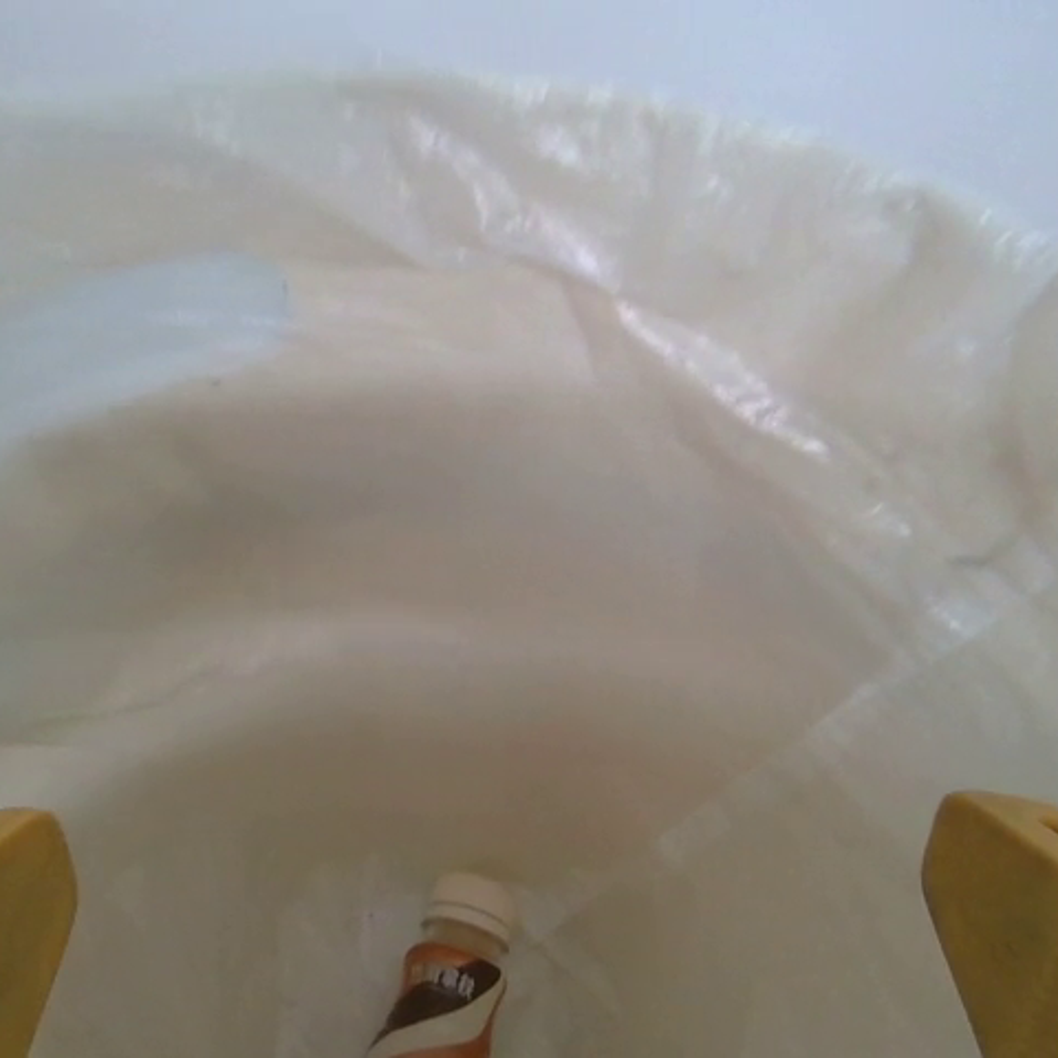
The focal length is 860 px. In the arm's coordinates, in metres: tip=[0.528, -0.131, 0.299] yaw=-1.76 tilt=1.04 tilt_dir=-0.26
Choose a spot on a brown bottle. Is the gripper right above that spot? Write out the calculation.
Brown bottle: at (455, 981)
Going straight down, the gripper lands at: (395, 1004)
Offset right in the picture: about 0.020 m
Offset up in the picture: about 0.007 m
Picture right, in the arm's axes = (cos(yaw), sin(yaw)) = (cos(-1.76), sin(-1.76)) = (-0.188, -0.982)
Picture up, in the arm's axes = (-sin(yaw), cos(yaw)) = (0.982, -0.188)
Move = offset right * picture right + offset up * picture up = 0.020 * (-0.188, -0.982) + 0.007 * (0.982, -0.188) = (0.003, -0.021) m
New position = tip + move = (0.528, -0.131) + (0.003, -0.021) = (0.531, -0.152) m
Length of the move = sqrt(0.003^2 + (-0.021)^2) = 0.021 m
Lined up (within 0.02 m)? 0.021 >= 0.02, so no
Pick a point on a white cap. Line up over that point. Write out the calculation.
White cap: at (479, 902)
Going straight down, the gripper lands at: (395, 1004)
Offset right in the picture: about 0.028 m
Offset up in the picture: about 0.032 m
Picture right, in the arm's axes = (cos(yaw), sin(yaw)) = (cos(-1.76), sin(-1.76)) = (-0.188, -0.982)
Picture up, in the arm's axes = (-sin(yaw), cos(yaw)) = (0.982, -0.188)
Move = offset right * picture right + offset up * picture up = 0.028 * (-0.188, -0.982) + 0.032 * (0.982, -0.188) = (0.026, -0.034) m
New position = tip + move = (0.528, -0.131) + (0.026, -0.034) = (0.554, -0.165) m
Length of the move = sqrt(0.026^2 + (-0.034)^2) = 0.043 m
Lined up before moving (within 0.02 m)? 0.043 >= 0.02, so no
